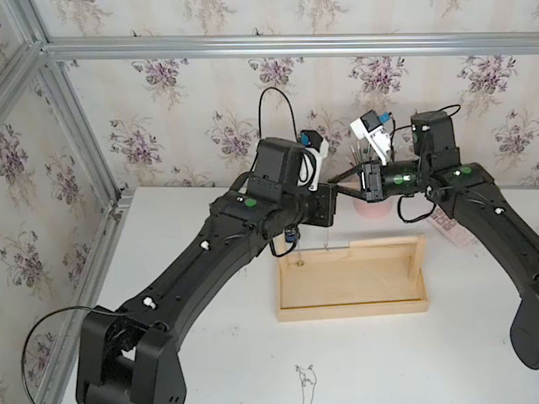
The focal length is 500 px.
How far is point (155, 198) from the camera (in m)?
1.22
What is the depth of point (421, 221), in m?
0.82
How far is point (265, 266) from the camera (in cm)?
107.7
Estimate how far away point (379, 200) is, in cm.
80.0
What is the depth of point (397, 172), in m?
0.81
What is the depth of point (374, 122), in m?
0.81
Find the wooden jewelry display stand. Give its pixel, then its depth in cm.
(386, 279), 106.3 cm
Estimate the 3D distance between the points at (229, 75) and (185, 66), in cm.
8.7
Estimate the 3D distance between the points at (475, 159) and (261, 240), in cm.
75.9
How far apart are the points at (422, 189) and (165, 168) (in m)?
0.72
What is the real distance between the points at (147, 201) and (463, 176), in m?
0.81
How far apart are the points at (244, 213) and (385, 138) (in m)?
0.31
